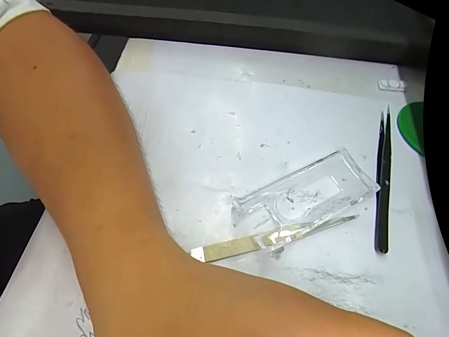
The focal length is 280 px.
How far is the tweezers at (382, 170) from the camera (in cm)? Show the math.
Edges: (387, 106), (383, 253)
Physical span parallel to the image plane ~ 11.9 cm
Apparent span = sqrt((387 - 383)**2 + (253 - 106)**2) = 147 px
Depth = focal length * physical span / apparent span = 280 * 11.9 / 147 = 22.7 cm
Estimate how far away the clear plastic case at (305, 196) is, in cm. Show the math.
Edges: (236, 234), (365, 173)
Physical span parallel to the image plane ~ 10.8 cm
Apparent span = sqrt((365 - 236)**2 + (234 - 173)**2) = 143 px
Depth = focal length * physical span / apparent span = 280 * 10.8 / 143 = 21.1 cm
